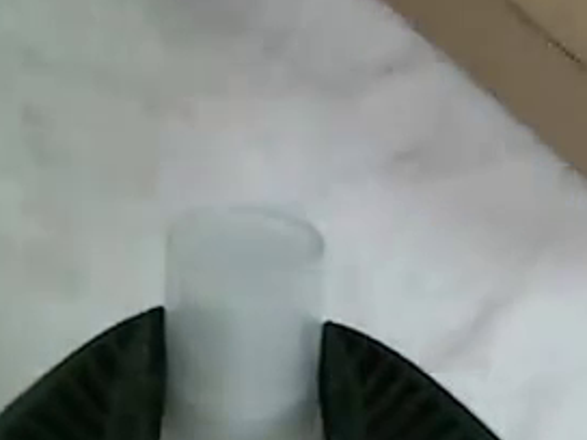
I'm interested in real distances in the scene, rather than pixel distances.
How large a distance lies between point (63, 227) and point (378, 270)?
7.0 centimetres

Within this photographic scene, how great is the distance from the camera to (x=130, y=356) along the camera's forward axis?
12.8 centimetres

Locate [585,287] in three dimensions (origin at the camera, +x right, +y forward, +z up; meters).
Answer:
(0.065, 0.215, -0.015)

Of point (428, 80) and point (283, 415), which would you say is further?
point (428, 80)

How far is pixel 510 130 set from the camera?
0.710 feet

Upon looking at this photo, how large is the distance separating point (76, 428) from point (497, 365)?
0.123 meters

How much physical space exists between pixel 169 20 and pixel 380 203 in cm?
6.2

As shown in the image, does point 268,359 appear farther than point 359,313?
No

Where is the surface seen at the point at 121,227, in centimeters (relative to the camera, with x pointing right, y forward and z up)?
(-3.8, 21.4, -0.2)

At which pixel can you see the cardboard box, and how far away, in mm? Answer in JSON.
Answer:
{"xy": [514, 42], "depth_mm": 188}

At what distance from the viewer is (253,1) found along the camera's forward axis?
217 mm

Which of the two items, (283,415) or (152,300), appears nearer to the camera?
(283,415)

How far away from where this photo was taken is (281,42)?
217mm

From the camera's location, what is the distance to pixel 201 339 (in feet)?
0.435

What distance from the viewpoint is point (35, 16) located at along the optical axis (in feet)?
0.708

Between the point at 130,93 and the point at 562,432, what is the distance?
0.398ft

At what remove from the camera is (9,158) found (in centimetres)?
21.4

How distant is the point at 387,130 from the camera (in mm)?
216
